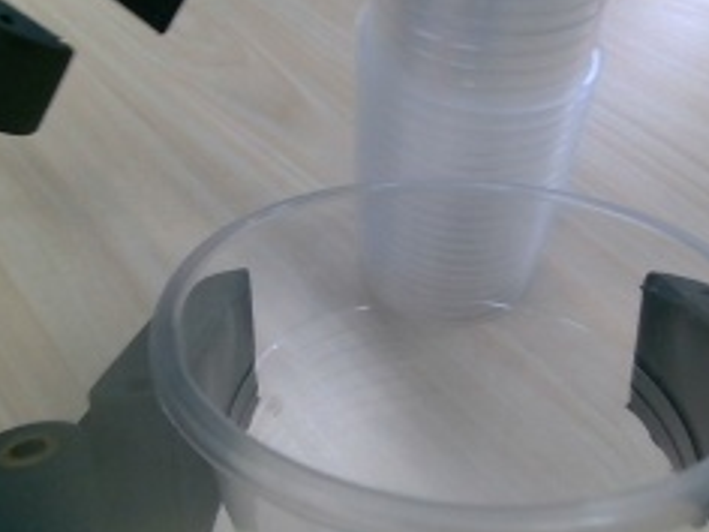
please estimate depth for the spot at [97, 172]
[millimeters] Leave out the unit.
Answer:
286
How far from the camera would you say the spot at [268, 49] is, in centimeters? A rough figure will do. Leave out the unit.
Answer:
35
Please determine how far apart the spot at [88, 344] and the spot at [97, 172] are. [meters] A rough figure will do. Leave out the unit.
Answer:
0.09
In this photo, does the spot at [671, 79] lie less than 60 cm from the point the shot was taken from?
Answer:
yes
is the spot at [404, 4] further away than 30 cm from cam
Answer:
no
